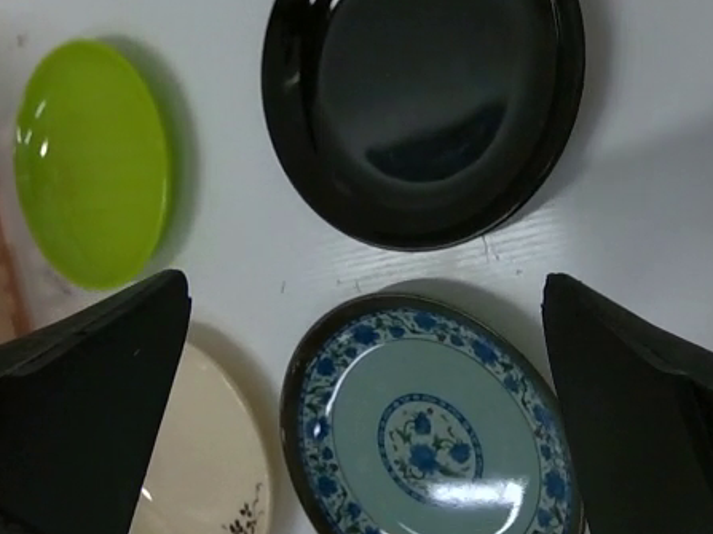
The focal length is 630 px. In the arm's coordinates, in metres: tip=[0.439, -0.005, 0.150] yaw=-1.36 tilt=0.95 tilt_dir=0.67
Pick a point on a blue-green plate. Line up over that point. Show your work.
Blue-green plate: at (429, 451)
Going straight down, the gripper lands at: (536, 238)
Error right in the image ≈ -0.048 m
Error up in the image ≈ -0.100 m
Image right, in the arm's axes = (cos(yaw), sin(yaw)) = (cos(-1.36), sin(-1.36)) = (0.209, -0.978)
Image up, in the arm's axes = (-sin(yaw), cos(yaw)) = (0.978, 0.209)
Move = error right · image right + error up · image up = -0.048 · (0.209, -0.978) + (-0.100) · (0.978, 0.209) = (-0.108, 0.026) m
Target = tip + move = (0.439, -0.005) + (-0.108, 0.026) = (0.331, 0.021) m
Distance to move = √((-0.108)² + 0.026²) = 0.111 m
Already lined up (within 0.02 m)? 0.111 ≥ 0.02, so no
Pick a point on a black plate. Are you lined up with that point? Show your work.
Black plate: at (421, 59)
Going straight down, the gripper lands at: (536, 238)
Error right in the image ≈ -0.047 m
Error up in the image ≈ 0.075 m
Image right, in the arm's axes = (cos(yaw), sin(yaw)) = (cos(-1.36), sin(-1.36)) = (0.209, -0.978)
Image up, in the arm's axes = (-sin(yaw), cos(yaw)) = (0.978, 0.209)
Move = error right · image right + error up · image up = -0.047 · (0.209, -0.978) + 0.075 · (0.978, 0.209) = (0.064, 0.062) m
Target = tip + move = (0.439, -0.005) + (0.064, 0.062) = (0.503, 0.057) m
Distance to move = √(0.064² + 0.062²) = 0.089 m
Lined up (within 0.02 m)? 0.089 ≥ 0.02, so no
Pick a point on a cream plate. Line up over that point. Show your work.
Cream plate: at (200, 482)
Going straight down, the gripper lands at: (536, 238)
Error right in the image ≈ -0.201 m
Error up in the image ≈ -0.156 m
Image right, in the arm's axes = (cos(yaw), sin(yaw)) = (cos(-1.36), sin(-1.36)) = (0.209, -0.978)
Image up, in the arm's axes = (-sin(yaw), cos(yaw)) = (0.978, 0.209)
Move = error right · image right + error up · image up = -0.201 · (0.209, -0.978) + (-0.156) · (0.978, 0.209) = (-0.195, 0.164) m
Target = tip + move = (0.439, -0.005) + (-0.195, 0.164) = (0.244, 0.159) m
Distance to move = √((-0.195)² + 0.164²) = 0.255 m
Already lined up (within 0.02 m)? 0.255 ≥ 0.02, so no
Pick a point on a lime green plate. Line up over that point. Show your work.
Lime green plate: at (91, 163)
Going straight down, the gripper lands at: (536, 238)
Error right in the image ≈ -0.283 m
Error up in the image ≈ 0.032 m
Image right, in the arm's axes = (cos(yaw), sin(yaw)) = (cos(-1.36), sin(-1.36)) = (0.209, -0.978)
Image up, in the arm's axes = (-sin(yaw), cos(yaw)) = (0.978, 0.209)
Move = error right · image right + error up · image up = -0.283 · (0.209, -0.978) + 0.032 · (0.978, 0.209) = (-0.028, 0.283) m
Target = tip + move = (0.439, -0.005) + (-0.028, 0.283) = (0.411, 0.278) m
Distance to move = √((-0.028)² + 0.283²) = 0.284 m
Already lined up (within 0.02 m)? 0.284 ≥ 0.02, so no
